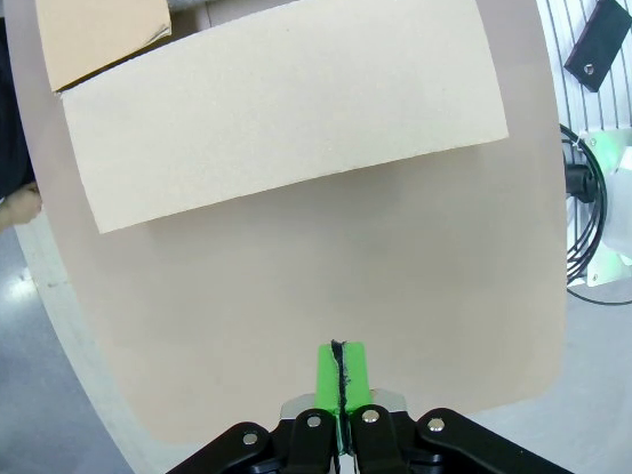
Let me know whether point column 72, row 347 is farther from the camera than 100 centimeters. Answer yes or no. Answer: yes
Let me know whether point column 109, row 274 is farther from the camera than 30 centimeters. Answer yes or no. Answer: yes
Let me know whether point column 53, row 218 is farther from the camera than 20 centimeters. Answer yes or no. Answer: yes
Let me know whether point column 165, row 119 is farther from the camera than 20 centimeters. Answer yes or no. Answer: yes
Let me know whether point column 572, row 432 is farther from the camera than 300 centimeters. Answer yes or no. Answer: no
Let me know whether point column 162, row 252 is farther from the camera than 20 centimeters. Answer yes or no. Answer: yes
